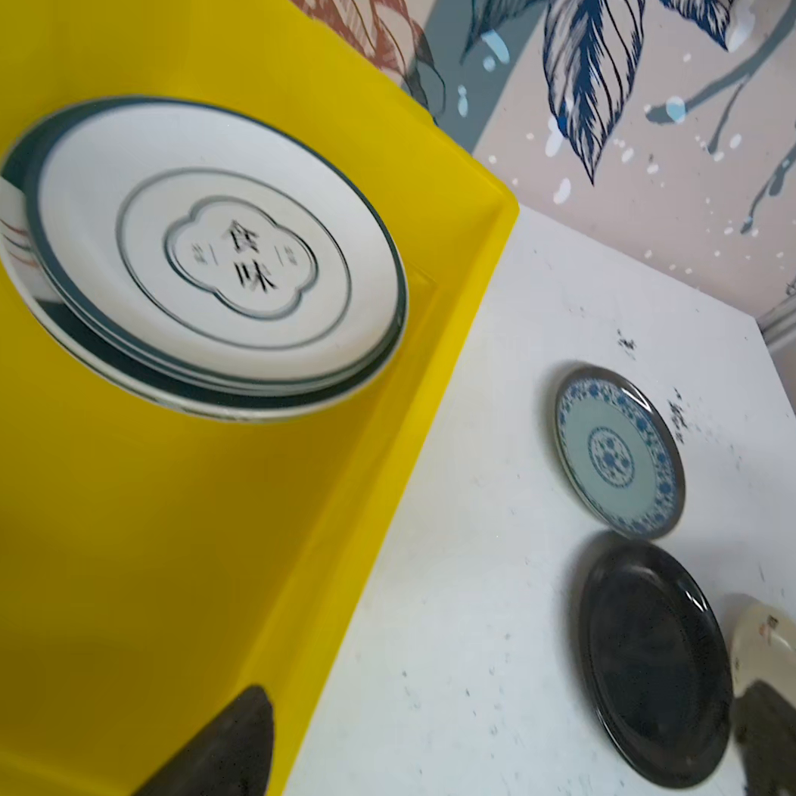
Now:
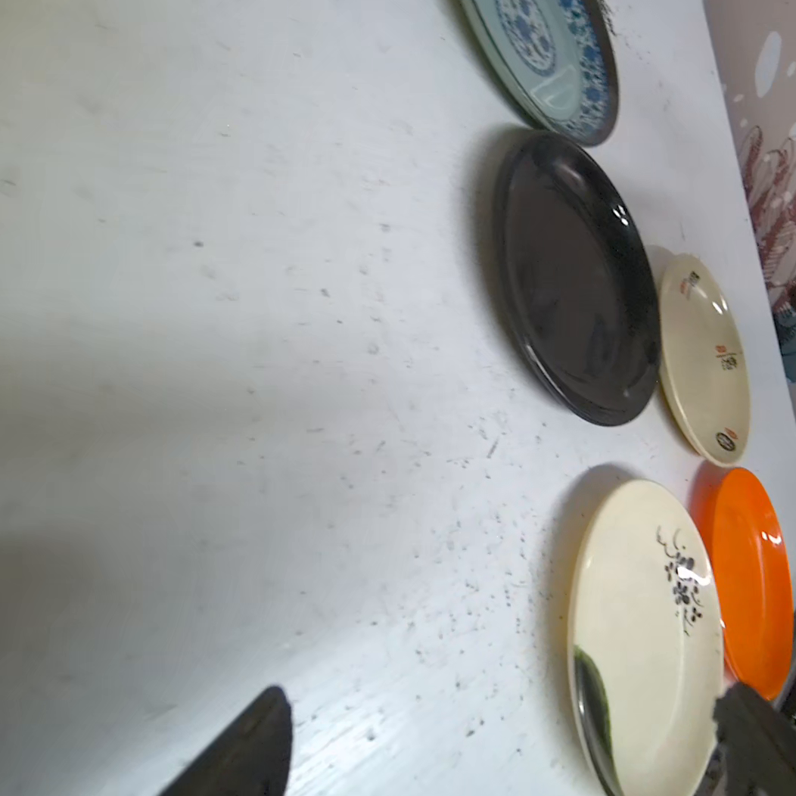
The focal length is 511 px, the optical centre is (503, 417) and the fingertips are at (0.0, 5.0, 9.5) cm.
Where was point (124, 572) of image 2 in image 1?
out of view
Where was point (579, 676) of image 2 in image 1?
out of view
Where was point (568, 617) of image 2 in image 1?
out of view
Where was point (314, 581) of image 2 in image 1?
out of view
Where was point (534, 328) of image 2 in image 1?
[612, 703]
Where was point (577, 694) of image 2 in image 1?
out of view
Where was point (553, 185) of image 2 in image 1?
[630, 580]
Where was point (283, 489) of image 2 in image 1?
out of view
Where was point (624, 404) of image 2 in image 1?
[689, 771]
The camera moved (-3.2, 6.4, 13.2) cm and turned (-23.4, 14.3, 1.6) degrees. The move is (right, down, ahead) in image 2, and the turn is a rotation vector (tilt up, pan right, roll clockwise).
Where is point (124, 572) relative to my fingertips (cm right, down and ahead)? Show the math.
Match in image 1: out of view, so can't triangulate
Estimated depth ≈ 12.3 cm
Right of the camera ≈ -9.1 cm
Down from the camera ≈ 3.5 cm
Offset = (right, down, depth) − fingertips = (-9.1, 3.5, 12.3) − (0.0, 5.0, 9.5) = (-9.1, -1.5, 2.8) cm
Would the fingertips close on that exact spot? no
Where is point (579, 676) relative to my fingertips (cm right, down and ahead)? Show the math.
Match in image 1: out of view, so can't triangulate
Estimated depth ≈ 21.6 cm
Right of the camera ≈ 3.2 cm
Down from the camera ≈ 10.3 cm
Offset = (right, down, depth) − fingertips = (3.2, 10.3, 21.6) − (0.0, 5.0, 9.5) = (3.2, 5.3, 12.1) cm
Would the fingertips close on that exact spot? no
